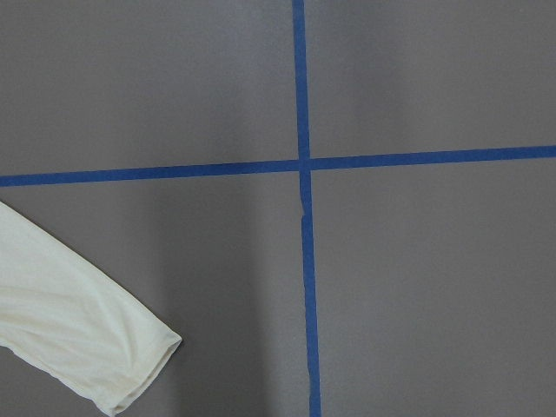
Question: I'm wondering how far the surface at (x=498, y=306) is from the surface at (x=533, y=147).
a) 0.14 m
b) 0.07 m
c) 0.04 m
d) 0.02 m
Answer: a) 0.14 m

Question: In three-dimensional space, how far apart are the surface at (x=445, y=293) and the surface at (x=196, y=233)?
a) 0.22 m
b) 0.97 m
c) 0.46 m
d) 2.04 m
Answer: a) 0.22 m

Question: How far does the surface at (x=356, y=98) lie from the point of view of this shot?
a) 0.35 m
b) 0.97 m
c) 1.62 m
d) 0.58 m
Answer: a) 0.35 m

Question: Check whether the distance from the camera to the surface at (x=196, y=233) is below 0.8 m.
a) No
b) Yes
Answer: b) Yes

